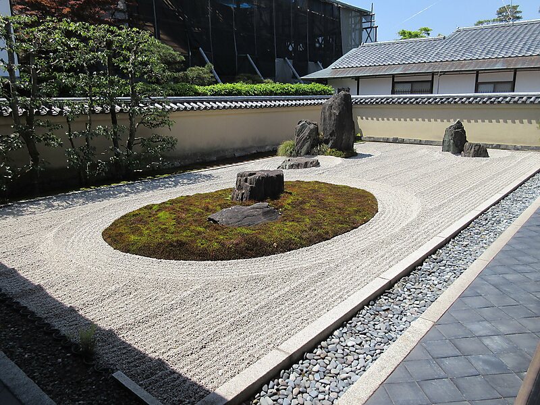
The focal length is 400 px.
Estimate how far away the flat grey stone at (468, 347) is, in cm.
340.6
